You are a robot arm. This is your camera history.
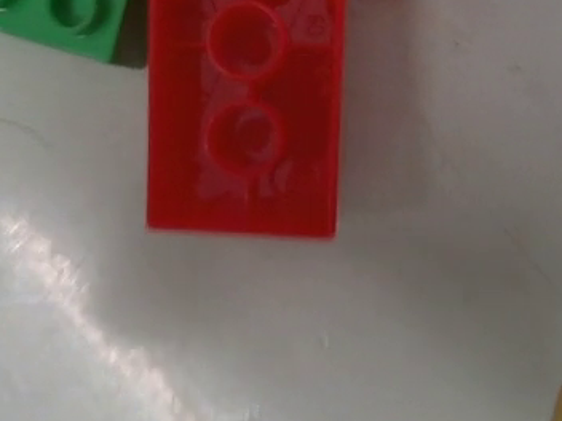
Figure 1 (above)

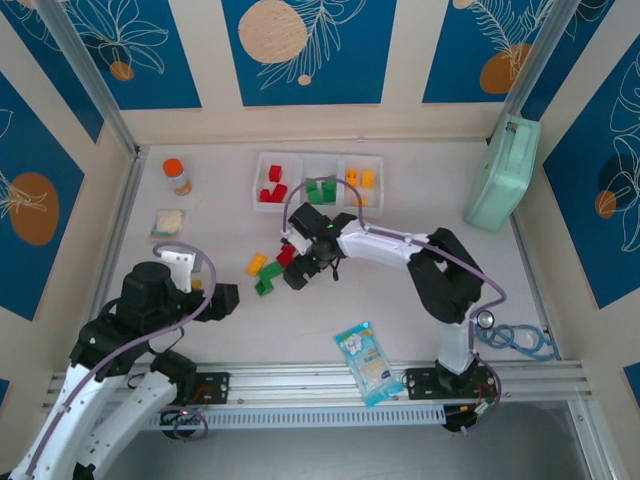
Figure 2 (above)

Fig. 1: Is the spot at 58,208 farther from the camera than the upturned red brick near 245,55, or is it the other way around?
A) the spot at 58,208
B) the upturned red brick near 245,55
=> A)
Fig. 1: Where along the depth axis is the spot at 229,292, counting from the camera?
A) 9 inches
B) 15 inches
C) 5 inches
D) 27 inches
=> C)
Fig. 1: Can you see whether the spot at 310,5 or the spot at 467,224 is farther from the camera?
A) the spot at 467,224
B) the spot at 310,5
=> A)
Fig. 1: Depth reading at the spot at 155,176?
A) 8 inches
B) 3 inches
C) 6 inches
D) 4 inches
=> D)
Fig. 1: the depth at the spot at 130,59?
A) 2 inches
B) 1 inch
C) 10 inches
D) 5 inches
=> D)
